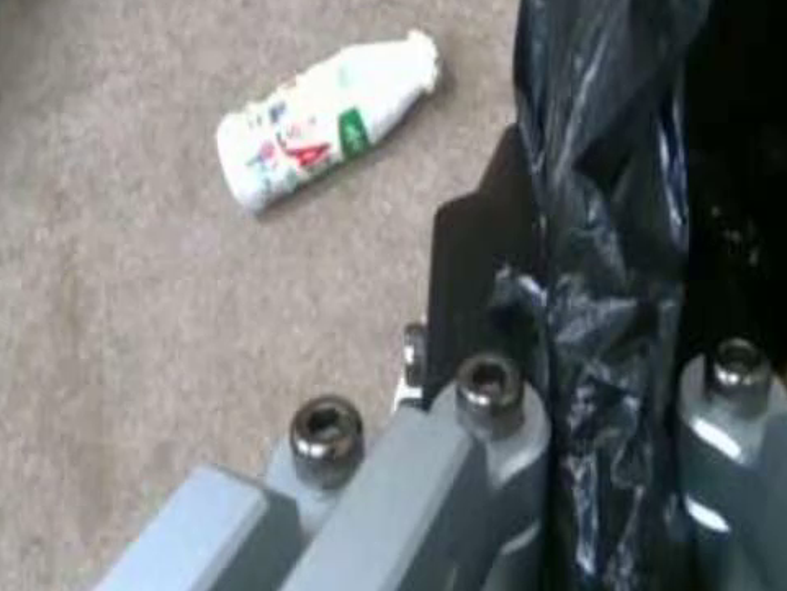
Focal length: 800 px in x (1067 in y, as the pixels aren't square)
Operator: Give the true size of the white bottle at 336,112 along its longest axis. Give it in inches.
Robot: 5.7 in
